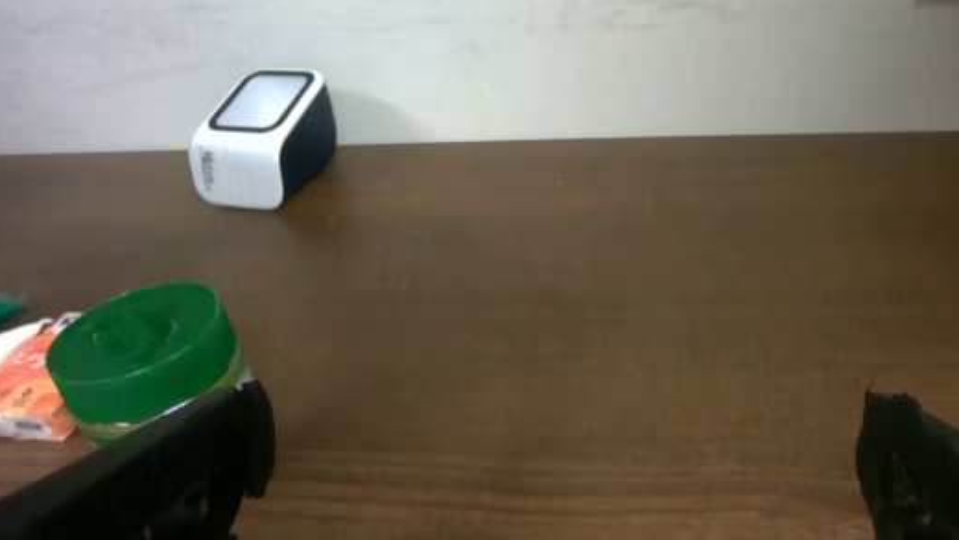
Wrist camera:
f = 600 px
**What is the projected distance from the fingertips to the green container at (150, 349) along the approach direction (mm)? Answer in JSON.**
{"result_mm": 124}

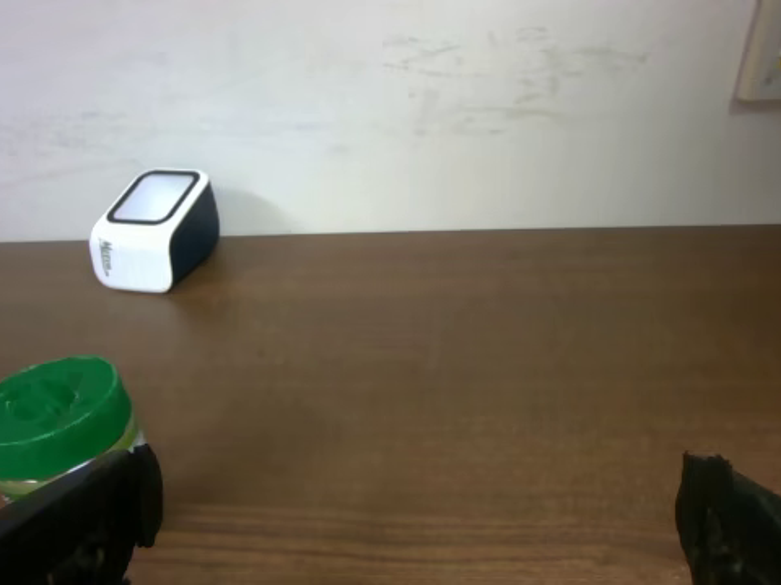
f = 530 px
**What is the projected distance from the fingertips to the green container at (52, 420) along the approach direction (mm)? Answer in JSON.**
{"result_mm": 122}

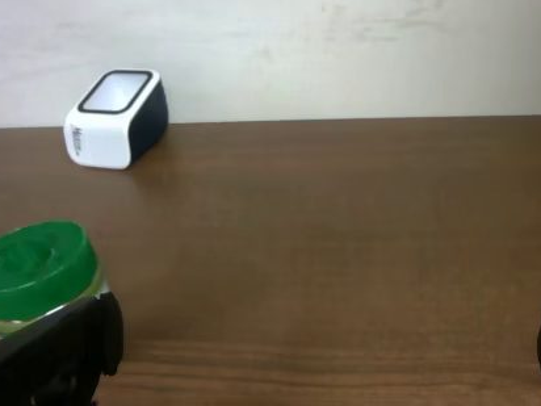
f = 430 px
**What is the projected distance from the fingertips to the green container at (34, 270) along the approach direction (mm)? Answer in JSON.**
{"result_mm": 124}

